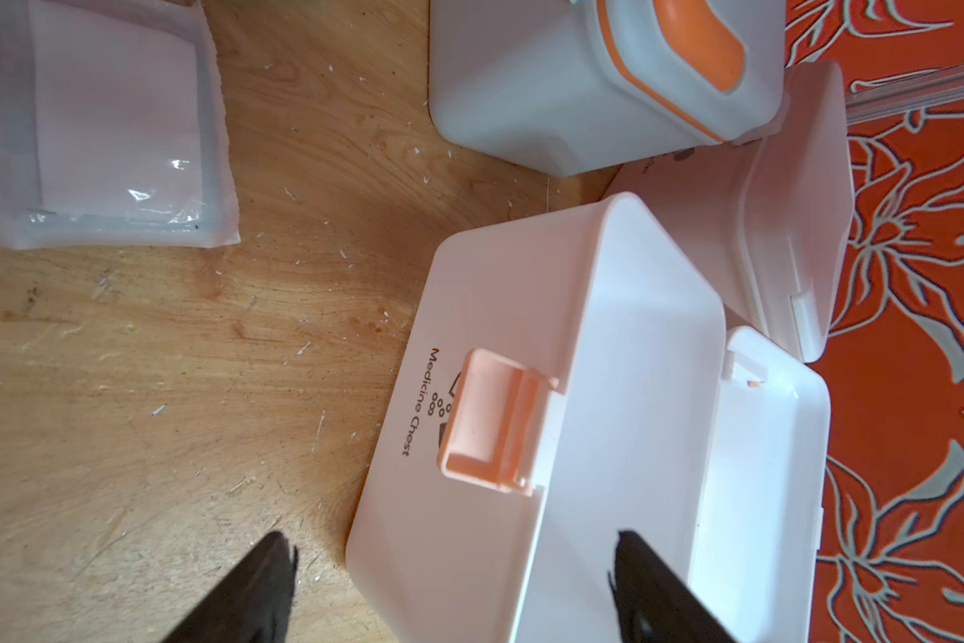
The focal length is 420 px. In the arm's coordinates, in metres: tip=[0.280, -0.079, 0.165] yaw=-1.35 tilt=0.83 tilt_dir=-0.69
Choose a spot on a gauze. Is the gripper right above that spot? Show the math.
Gauze: pixel (45, 115)
Spot straight below the gripper: (260, 425)
Gap right in the picture ≈ -0.076 m
Gap up in the picture ≈ 0.121 m
Picture right, in the arm's axes = (cos(yaw), sin(yaw)) = (cos(-1.35), sin(-1.35)) = (0.219, -0.976)
Picture up, in the arm's axes = (-sin(yaw), cos(yaw)) = (0.976, 0.219)
Move = gap right * picture right + gap up * picture up = -0.076 * (0.219, -0.976) + 0.121 * (0.976, 0.219) = (0.101, 0.101) m
Target = tip + move = (0.280, -0.079) + (0.101, 0.101) = (0.381, 0.022) m
Length of the move = sqrt(0.101^2 + 0.101^2) = 0.143 m
Lined up (within 0.02 m)? 0.143 >= 0.02, so no
